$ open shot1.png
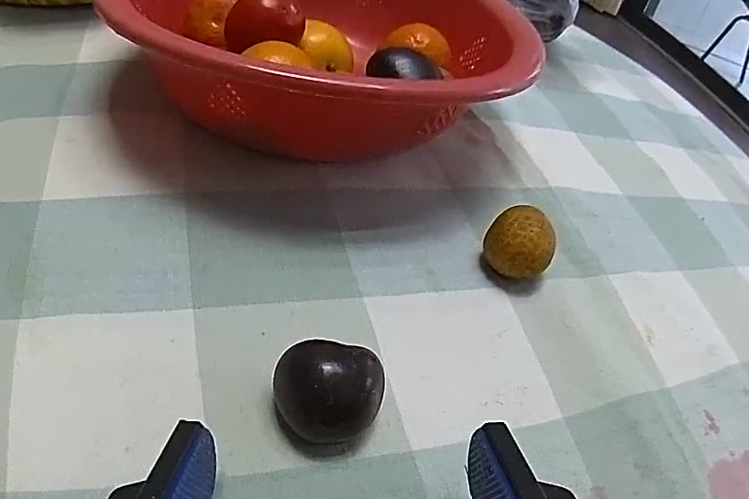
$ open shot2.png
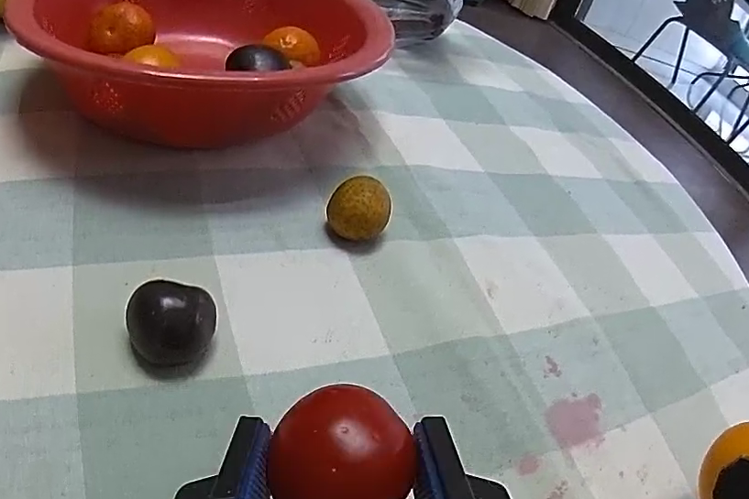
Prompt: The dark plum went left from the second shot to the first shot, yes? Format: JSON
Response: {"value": "no"}

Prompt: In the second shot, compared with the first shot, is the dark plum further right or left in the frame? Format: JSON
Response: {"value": "left"}

